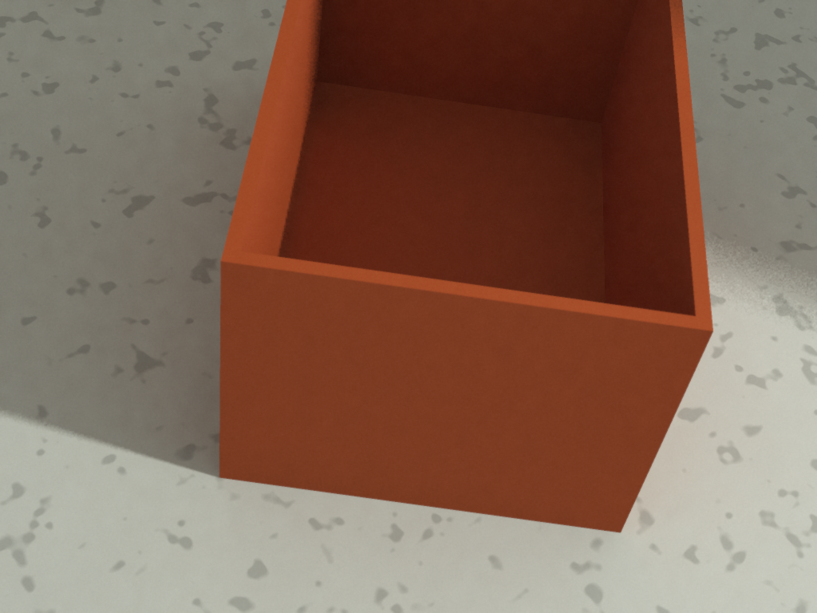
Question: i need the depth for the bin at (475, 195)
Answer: 0.399 m.

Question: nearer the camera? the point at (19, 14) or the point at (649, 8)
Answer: The point at (649, 8).

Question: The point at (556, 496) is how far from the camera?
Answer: 0.318 m.

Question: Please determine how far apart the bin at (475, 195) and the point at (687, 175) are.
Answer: 0.110 m.

